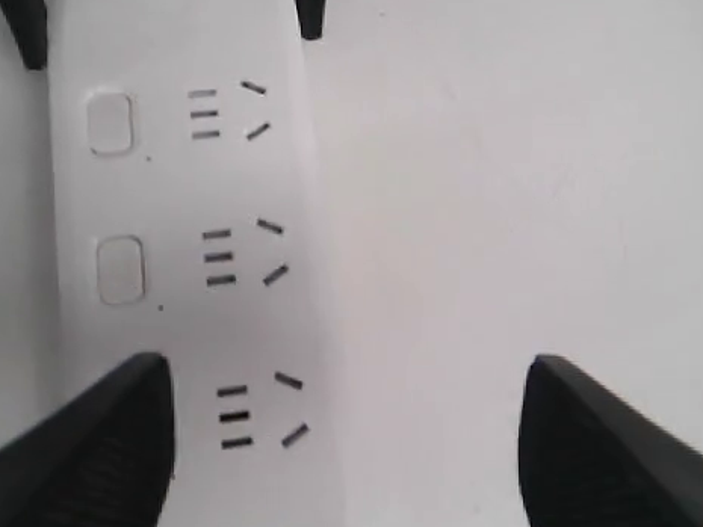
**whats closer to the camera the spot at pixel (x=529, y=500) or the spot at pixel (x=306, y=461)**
Looks like the spot at pixel (x=529, y=500).

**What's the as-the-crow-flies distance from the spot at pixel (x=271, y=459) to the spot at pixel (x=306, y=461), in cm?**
About 0.9 centimeters, straight-line.

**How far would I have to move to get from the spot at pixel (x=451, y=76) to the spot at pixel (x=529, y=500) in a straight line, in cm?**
roughly 15.9 centimeters

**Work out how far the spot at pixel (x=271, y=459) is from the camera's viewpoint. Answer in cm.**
The depth is 18.6 centimeters.

